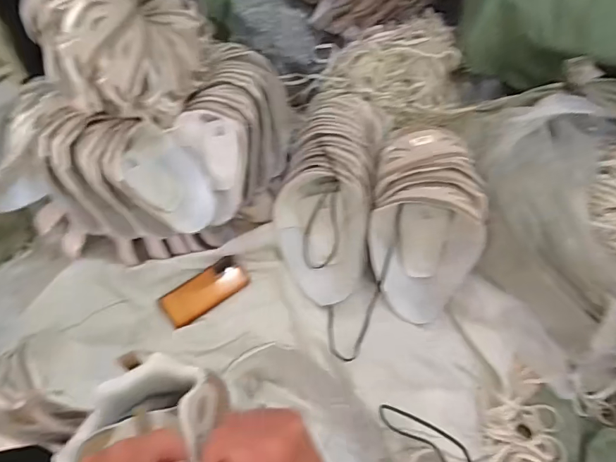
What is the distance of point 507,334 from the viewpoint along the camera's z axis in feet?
2.450

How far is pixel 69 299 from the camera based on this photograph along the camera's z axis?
0.728m

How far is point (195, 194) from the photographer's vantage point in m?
0.768

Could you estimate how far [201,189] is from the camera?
0.779 meters

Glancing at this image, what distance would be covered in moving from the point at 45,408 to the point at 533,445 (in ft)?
2.389

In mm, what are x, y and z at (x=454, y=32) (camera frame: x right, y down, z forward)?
(370, -503, 1011)

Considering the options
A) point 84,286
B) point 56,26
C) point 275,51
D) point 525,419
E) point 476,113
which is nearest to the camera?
point 56,26

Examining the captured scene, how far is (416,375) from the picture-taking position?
0.702m

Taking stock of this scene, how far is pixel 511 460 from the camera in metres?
0.629

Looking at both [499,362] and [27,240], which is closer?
[499,362]

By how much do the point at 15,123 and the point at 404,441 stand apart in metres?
0.818

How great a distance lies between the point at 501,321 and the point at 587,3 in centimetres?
65.6

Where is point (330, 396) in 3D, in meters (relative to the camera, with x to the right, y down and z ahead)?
(0.034, 0.253, 0.605)

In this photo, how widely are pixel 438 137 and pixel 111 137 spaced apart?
598mm

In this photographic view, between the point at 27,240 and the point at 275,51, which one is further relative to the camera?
the point at 275,51

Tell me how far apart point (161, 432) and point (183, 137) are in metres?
0.628

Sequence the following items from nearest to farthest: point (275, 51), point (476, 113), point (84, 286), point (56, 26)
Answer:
point (56, 26), point (84, 286), point (476, 113), point (275, 51)

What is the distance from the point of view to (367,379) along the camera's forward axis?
0.677 m

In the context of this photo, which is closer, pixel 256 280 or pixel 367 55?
pixel 256 280

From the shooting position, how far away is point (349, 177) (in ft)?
2.381

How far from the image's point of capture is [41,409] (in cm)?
52.1

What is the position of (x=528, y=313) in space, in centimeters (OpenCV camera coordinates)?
(41.1, 15.4, 74.0)

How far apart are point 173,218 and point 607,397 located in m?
0.848
